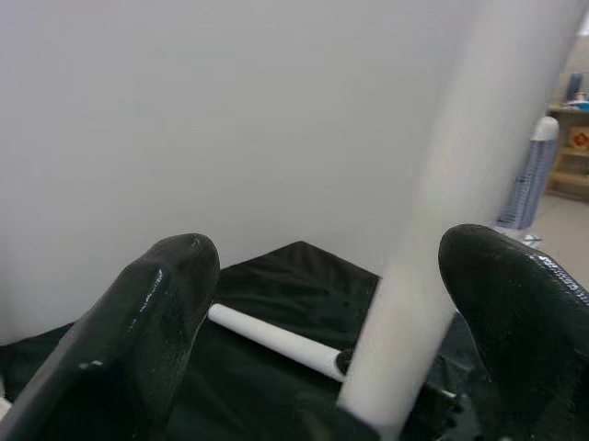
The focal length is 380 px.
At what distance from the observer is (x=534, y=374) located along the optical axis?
0.066m

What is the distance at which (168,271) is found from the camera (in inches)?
2.81

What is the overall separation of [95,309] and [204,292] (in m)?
0.031

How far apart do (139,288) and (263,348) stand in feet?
1.515

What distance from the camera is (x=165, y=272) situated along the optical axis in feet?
0.231

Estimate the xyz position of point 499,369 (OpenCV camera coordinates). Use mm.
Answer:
(40, 30, 75)

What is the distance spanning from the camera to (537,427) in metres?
0.065

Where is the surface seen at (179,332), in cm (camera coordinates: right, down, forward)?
(-2.3, 2.2, 7.3)

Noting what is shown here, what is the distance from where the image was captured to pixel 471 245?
87mm

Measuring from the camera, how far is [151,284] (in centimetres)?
6.7

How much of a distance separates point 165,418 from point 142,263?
30 millimetres

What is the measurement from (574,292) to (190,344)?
75 millimetres

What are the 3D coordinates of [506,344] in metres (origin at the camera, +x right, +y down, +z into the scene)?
(0.041, 0.024, 0.073)

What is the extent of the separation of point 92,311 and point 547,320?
0.076 meters

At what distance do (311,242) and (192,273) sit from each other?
0.644 m

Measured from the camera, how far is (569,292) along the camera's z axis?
0.206ft

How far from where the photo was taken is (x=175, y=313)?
71 mm

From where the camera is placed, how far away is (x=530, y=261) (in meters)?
0.072
